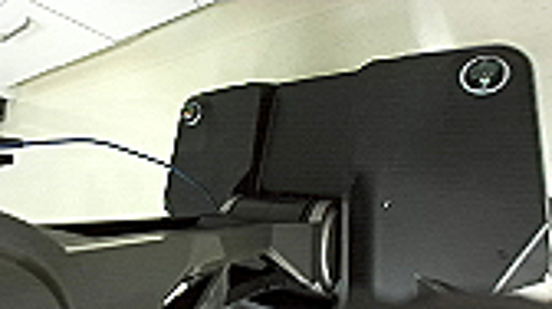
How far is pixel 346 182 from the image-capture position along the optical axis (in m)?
0.481

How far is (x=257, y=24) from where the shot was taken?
0.960 meters

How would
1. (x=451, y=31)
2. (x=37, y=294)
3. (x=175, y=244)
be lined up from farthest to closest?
(x=451, y=31) → (x=175, y=244) → (x=37, y=294)

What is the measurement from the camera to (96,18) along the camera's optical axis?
1075mm

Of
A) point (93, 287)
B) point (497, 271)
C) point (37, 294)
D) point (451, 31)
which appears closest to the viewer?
point (37, 294)

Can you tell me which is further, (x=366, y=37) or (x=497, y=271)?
(x=366, y=37)

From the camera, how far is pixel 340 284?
0.406m

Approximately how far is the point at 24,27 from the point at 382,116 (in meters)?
1.384

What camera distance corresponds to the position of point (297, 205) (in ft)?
1.342

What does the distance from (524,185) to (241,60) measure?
0.817 meters

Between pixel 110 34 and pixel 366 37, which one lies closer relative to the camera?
pixel 366 37

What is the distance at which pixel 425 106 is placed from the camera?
1.417 ft

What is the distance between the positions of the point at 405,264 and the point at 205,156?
0.425 meters

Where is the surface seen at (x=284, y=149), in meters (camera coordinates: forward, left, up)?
(0.580, -0.017, 0.009)

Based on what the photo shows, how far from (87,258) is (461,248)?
41.2 cm

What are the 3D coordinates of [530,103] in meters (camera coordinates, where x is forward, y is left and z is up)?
(0.375, -0.322, 0.064)

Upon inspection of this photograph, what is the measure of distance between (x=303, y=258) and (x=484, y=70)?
1.135 feet

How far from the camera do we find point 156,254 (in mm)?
200

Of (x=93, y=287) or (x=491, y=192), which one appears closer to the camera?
(x=93, y=287)

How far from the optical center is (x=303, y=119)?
580 millimetres

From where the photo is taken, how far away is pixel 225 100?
64.4 cm

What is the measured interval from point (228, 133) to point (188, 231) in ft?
1.301

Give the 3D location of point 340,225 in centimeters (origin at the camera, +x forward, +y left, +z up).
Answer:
(40.7, -8.9, -9.7)
